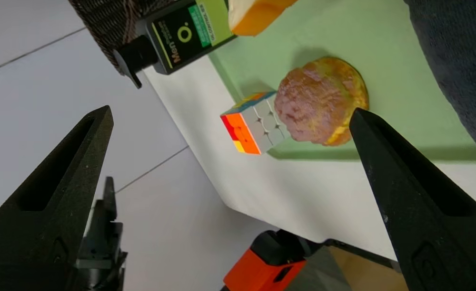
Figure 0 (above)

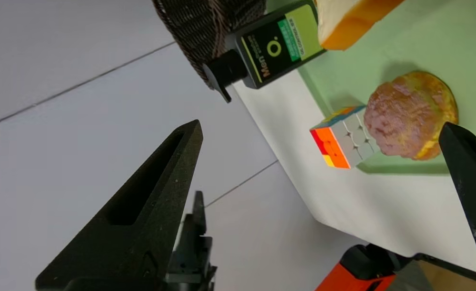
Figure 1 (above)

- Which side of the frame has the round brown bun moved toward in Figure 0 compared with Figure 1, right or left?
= left
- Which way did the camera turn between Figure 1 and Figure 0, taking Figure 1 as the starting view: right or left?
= right
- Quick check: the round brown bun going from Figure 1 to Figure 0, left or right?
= left
